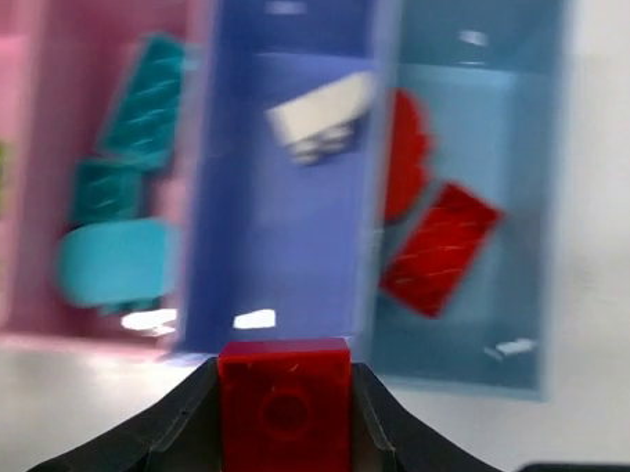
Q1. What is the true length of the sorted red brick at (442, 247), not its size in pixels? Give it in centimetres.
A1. Approximately 6.4 centimetres.

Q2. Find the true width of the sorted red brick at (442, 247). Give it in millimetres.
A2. Approximately 33 millimetres.

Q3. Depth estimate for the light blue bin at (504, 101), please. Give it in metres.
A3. Approximately 0.282 metres.

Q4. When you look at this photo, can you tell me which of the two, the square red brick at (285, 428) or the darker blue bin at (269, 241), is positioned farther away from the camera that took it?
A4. The darker blue bin.

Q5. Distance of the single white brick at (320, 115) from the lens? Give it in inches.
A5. Approximately 10.1 inches.

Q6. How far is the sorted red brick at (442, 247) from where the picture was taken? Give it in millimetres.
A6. Approximately 264 millimetres.

